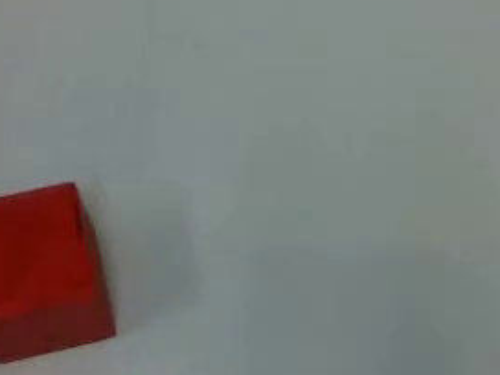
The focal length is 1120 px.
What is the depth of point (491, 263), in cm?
47.0
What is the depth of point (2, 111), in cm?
49.9
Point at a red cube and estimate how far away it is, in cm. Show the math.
Location: (30, 289)
Edges: (10, 195), (44, 353)
Apparent size = sqrt((44 - 10)^2 + (353 - 195)^2) = 162 px
Physical size: about 6.4 cm
Depth = focal length * physical size / apparent size = 1120 * 6.4 / 162 = 44.2 cm
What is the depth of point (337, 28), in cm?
51.9
